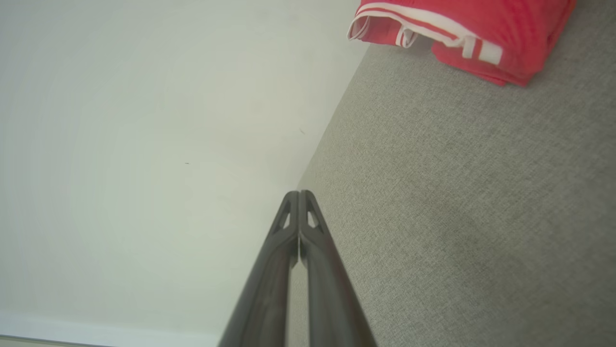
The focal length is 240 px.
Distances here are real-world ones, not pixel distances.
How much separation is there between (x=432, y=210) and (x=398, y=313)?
0.270ft

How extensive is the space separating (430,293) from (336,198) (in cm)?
18.3

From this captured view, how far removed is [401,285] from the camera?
18.4 centimetres

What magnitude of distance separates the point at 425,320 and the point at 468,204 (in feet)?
0.27

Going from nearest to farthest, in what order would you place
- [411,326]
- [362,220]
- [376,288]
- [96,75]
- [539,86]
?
[539,86], [411,326], [376,288], [362,220], [96,75]

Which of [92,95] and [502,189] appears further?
[92,95]

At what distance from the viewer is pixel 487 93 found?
0.16m

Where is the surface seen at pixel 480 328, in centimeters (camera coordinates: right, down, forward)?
(9.6, 7.7, 12.8)

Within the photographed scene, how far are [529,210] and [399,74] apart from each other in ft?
0.69

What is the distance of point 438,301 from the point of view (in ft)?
0.51

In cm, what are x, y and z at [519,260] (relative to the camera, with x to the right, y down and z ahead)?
(11.1, 3.6, 12.0)

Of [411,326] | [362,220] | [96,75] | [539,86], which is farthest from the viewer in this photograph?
[96,75]

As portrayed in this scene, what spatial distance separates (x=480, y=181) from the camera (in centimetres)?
15.0

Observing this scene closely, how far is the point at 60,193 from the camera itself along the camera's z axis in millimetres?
452

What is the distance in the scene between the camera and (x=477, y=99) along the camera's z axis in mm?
168

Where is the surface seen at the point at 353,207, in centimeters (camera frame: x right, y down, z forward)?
(5.3, 1.9, 27.9)

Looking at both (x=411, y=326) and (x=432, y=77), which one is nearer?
(x=411, y=326)

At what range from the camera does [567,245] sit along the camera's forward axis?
0.10m

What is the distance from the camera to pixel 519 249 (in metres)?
0.12

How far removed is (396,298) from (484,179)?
0.11 m

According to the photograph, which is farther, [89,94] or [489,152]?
[89,94]

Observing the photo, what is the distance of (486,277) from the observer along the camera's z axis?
0.434 ft

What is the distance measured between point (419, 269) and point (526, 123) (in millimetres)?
115
